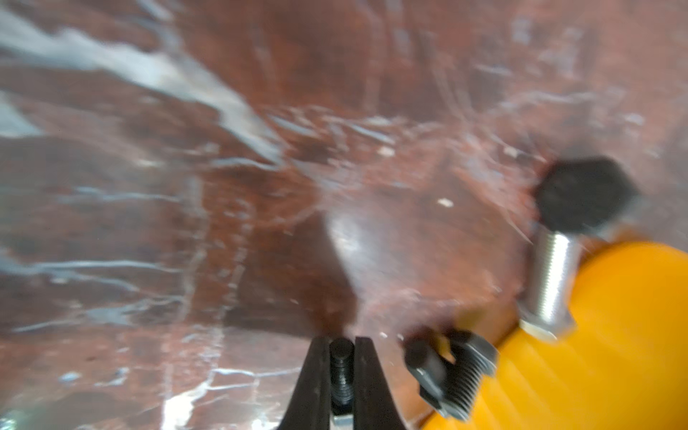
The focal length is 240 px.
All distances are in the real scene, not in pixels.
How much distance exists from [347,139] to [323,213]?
0.068 ft

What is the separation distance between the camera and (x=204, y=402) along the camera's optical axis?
4.00 inches

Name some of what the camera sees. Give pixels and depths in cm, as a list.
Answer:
- black hex cap (584, 192): 7.8 cm
- black threaded sleeve (341, 367): 8.3 cm
- silver bolt (550, 276): 10.5 cm

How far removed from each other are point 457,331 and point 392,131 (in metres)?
0.111

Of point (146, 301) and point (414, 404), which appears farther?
point (414, 404)

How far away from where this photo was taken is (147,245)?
0.061m

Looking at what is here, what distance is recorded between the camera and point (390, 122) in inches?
2.46

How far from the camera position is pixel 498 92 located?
67 mm

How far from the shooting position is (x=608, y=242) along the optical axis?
12.8 cm

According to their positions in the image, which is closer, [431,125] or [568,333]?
[431,125]

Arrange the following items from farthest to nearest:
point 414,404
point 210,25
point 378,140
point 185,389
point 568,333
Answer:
point 414,404, point 568,333, point 185,389, point 378,140, point 210,25

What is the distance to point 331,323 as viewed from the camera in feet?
0.323

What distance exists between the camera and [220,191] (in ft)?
0.196

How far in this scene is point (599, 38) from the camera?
6.7 centimetres

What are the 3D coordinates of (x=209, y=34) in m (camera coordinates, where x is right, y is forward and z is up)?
(-0.025, 0.045, 0.031)

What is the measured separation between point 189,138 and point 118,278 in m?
0.042

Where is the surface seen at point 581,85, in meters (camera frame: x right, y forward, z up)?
(0.073, 0.073, 0.037)
